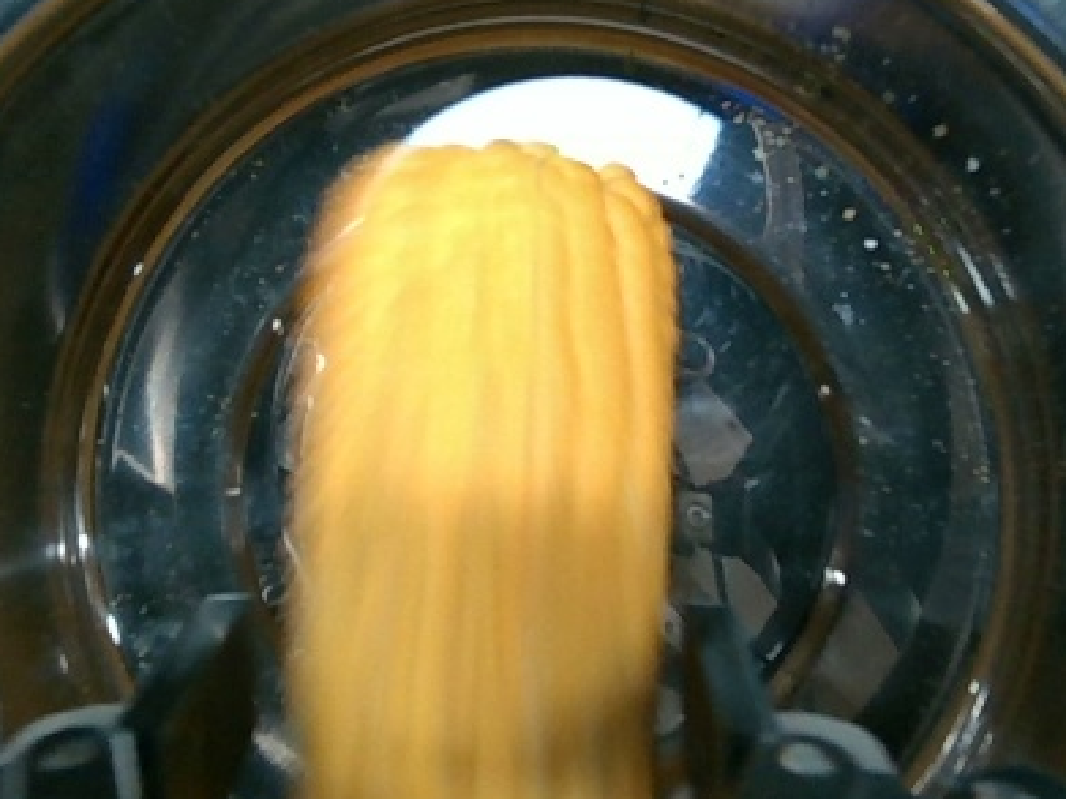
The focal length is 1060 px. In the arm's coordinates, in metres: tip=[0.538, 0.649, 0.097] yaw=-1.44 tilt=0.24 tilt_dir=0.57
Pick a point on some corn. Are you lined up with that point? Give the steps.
Corn: pixel (483, 511)
Where the gripper would land: (474, 652)
Gap right in the picture ≈ 0.004 m
Gap up in the picture ≈ 0.025 m
Picture right, in the arm's axes = (cos(yaw), sin(yaw)) = (cos(-1.44), sin(-1.44)) = (0.130, -0.991)
Picture up, in the arm's axes = (-sin(yaw), cos(yaw)) = (0.991, 0.130)
Move = gap right × picture right + gap up × picture up = 0.004 × (0.130, -0.991) + 0.025 × (0.991, 0.130) = (0.025, -0.001) m
Target = tip + move = (0.538, 0.649) + (0.025, -0.001) = (0.563, 0.648) m
Length of the move = √(0.025² + (-0.001)²) = 0.025 m
Lined up (within 0.02 m)? 0.025 ≥ 0.02, so no
